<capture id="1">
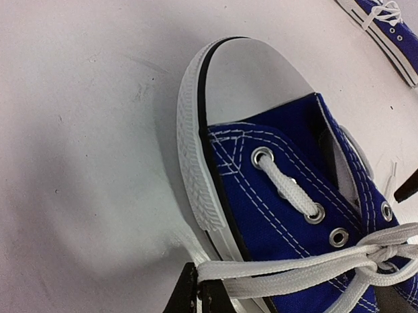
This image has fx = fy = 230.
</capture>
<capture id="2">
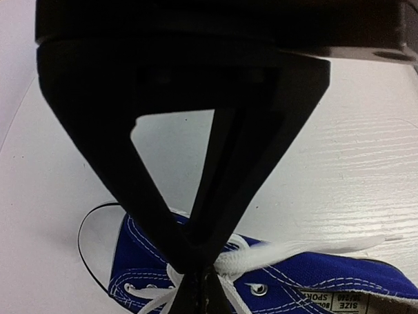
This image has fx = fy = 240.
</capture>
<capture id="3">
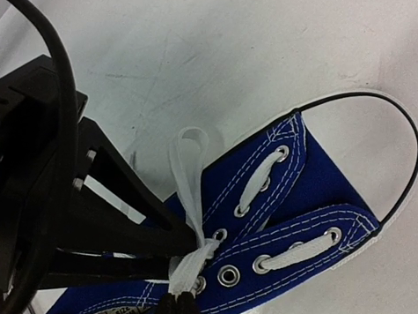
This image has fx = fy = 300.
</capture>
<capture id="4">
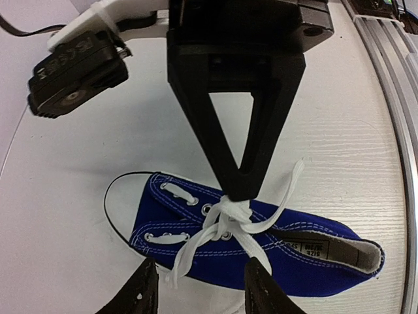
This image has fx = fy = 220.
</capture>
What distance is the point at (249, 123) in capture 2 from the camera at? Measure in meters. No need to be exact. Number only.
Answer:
0.07
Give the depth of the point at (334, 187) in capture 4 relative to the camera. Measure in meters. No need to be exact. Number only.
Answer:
0.19
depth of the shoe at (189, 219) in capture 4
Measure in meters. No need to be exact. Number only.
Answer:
0.17
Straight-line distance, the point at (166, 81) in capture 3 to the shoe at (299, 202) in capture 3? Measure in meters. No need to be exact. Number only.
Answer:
0.15
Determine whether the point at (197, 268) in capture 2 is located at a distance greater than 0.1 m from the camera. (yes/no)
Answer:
No
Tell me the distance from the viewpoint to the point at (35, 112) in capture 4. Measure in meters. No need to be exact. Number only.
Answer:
0.09
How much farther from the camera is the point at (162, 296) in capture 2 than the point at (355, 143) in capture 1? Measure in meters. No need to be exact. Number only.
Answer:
0.03
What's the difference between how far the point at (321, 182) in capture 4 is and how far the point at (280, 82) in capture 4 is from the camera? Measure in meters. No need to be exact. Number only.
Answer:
0.10
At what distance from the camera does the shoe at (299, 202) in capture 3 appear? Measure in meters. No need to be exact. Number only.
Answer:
0.14
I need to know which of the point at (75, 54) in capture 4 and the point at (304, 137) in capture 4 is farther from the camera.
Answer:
point at (304, 137) in capture 4
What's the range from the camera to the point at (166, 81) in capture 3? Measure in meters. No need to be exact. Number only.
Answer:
0.23
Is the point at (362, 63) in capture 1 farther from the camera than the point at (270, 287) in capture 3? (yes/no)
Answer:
Yes
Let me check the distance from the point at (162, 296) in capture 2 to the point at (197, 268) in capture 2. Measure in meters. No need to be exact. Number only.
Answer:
0.06
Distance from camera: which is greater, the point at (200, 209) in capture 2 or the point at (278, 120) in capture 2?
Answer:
point at (200, 209) in capture 2
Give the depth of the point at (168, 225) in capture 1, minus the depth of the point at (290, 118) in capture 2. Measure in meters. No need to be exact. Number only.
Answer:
0.05
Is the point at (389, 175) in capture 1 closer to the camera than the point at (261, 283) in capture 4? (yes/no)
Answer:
No
